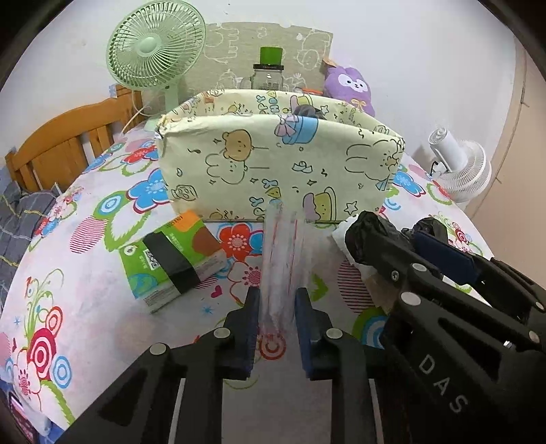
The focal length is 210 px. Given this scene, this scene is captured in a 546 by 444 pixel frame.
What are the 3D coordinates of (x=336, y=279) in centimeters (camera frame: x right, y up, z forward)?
(4.9, -3.2, 15.9)

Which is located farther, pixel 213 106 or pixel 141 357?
pixel 213 106

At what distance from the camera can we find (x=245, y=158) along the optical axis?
140 mm

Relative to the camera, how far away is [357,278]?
0.161 m

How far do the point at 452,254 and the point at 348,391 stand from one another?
105mm

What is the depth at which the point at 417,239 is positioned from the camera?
4.79 inches

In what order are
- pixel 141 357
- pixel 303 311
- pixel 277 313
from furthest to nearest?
pixel 277 313 > pixel 303 311 > pixel 141 357

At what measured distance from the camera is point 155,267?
127 millimetres

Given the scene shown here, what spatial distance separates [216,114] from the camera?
23.7 cm

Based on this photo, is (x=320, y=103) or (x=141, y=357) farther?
(x=320, y=103)

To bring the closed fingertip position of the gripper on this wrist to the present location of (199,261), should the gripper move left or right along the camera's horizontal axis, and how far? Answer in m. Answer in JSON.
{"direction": "left", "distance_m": 0.051}

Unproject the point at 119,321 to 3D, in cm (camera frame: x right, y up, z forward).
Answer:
(-11.5, -6.1, 11.5)

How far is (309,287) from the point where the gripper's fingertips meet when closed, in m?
0.035

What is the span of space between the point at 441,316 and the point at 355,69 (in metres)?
0.692

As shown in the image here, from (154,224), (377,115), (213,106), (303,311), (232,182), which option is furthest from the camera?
(377,115)

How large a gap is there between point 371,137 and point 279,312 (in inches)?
5.38

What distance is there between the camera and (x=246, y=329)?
0.275 ft

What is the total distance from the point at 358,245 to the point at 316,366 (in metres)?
0.078

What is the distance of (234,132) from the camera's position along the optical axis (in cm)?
12.3

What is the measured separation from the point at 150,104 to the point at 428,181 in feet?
2.509

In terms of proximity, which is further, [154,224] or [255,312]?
[154,224]

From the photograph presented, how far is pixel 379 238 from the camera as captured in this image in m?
0.106

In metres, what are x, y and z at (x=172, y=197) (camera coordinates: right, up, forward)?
(-0.088, 0.035, 0.162)

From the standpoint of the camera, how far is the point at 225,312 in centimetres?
13.4

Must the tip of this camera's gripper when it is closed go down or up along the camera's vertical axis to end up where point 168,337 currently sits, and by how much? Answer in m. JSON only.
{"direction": "down", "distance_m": 0.031}

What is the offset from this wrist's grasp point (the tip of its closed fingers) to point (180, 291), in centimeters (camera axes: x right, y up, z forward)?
(-6.6, -0.2, 0.2)

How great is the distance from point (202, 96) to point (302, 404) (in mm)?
309
